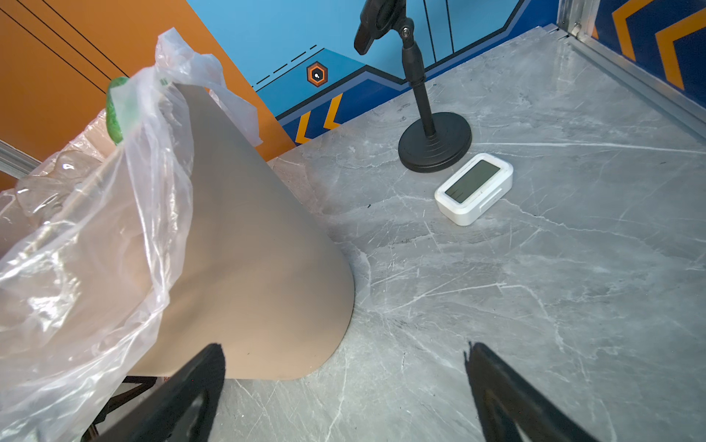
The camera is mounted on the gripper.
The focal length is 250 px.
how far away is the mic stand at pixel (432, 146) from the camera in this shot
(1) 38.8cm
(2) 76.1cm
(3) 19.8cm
1
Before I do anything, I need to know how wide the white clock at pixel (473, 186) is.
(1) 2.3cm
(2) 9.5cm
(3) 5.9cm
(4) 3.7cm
3
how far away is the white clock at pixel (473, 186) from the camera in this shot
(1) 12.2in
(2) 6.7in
1
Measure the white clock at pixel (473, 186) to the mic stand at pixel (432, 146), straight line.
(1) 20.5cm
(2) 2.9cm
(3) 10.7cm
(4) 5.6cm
3
